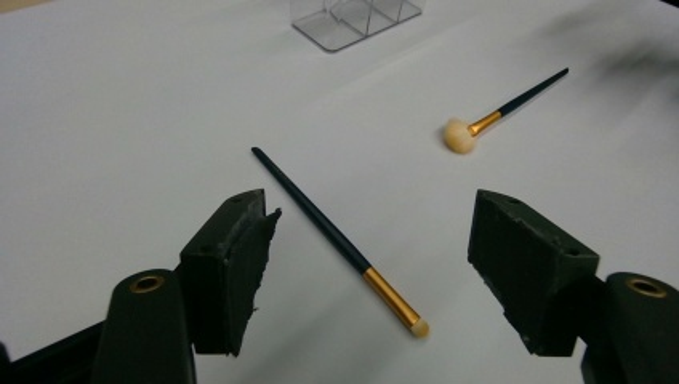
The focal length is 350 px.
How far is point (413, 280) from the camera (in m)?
0.191
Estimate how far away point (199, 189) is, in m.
0.213
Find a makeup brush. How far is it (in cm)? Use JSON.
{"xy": [413, 322], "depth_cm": 17.4}
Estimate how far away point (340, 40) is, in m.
0.307
